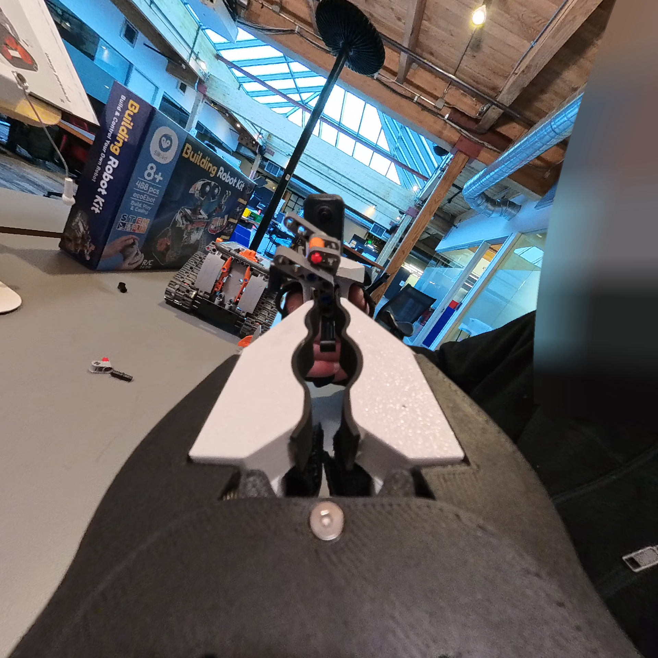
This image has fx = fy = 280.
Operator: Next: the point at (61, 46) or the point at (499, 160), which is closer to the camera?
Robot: point at (61, 46)
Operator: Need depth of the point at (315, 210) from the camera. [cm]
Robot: 30.0
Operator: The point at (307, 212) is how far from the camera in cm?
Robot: 30.1
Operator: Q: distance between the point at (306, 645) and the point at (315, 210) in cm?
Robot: 31.4
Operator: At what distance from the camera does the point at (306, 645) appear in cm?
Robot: 3.7
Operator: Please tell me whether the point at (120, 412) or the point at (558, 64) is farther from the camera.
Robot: point at (558, 64)
